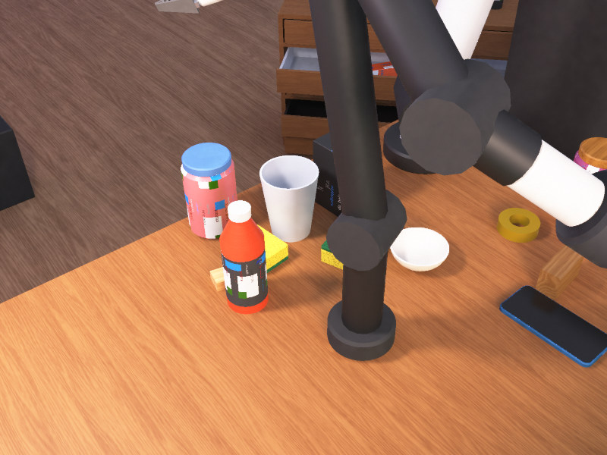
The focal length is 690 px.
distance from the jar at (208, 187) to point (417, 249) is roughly 0.34m
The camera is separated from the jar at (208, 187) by 1.04m.
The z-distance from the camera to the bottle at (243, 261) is 0.92m.
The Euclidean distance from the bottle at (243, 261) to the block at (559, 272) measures 0.45m.
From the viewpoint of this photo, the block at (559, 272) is 0.98m away.
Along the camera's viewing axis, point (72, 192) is 2.28m out.
